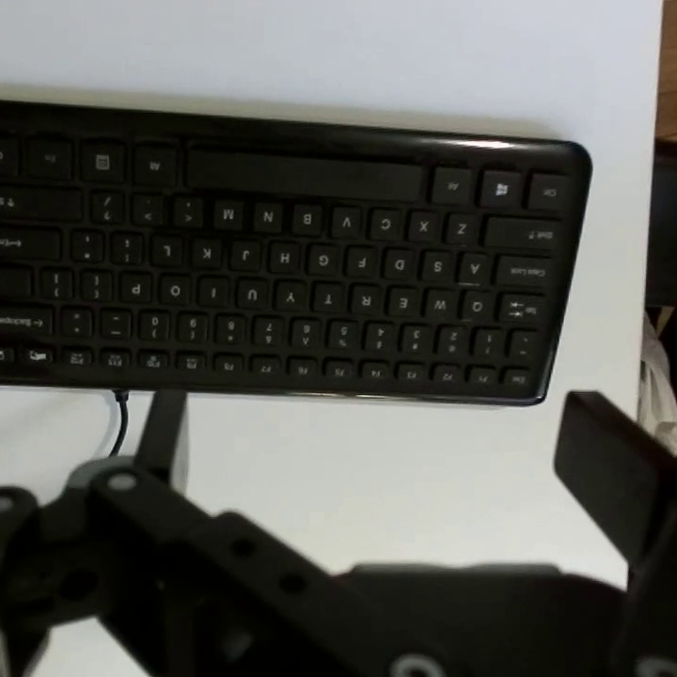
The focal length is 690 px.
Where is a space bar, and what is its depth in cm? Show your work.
Pixel: (277, 175)
Opposite edges: (187, 168), (420, 184)
Size in the image = √((420 - 187)² + (184 - 168)²) = 234 px
Real size ≈ 11.0 cm
Depth = focal length × real size / size in the image = 690 × 11.0 / 234 = 32.4 cm
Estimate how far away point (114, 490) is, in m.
0.11
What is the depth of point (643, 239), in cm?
36.0
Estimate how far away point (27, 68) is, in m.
0.32
